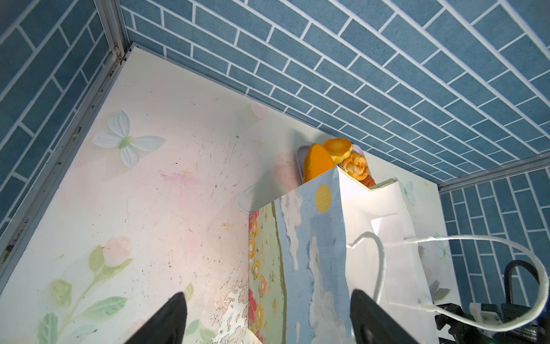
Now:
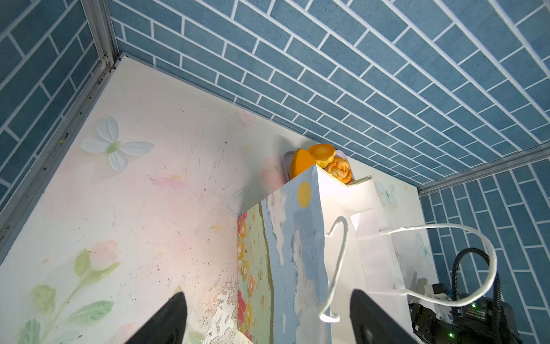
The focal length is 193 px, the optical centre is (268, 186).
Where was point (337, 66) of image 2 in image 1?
[358, 55]
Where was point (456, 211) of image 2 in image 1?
[480, 211]
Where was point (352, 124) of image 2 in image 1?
[371, 117]
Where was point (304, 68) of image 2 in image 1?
[322, 57]
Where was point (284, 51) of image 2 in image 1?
[300, 38]
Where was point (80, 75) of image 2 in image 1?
[91, 68]
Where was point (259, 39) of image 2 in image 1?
[274, 26]
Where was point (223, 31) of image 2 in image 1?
[236, 17]
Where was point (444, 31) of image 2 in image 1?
[485, 12]
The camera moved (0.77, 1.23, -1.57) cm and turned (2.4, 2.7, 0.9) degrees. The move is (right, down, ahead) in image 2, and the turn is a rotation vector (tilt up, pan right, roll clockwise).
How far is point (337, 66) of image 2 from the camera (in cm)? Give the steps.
In image 1: (358, 55)
Lens distortion: small, but non-square pixels can throw off triangulation
Depth by eye: about 45.5 cm
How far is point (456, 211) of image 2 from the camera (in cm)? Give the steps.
In image 1: (480, 211)
Lens distortion: small
With the camera's turn undone = (480, 211) rotated by (-2.4, -2.7, -0.9) degrees = (462, 215)
Shift in x = 462 - 456 = 6 px, too small to triangulate
Depth by eye: about 77.8 cm
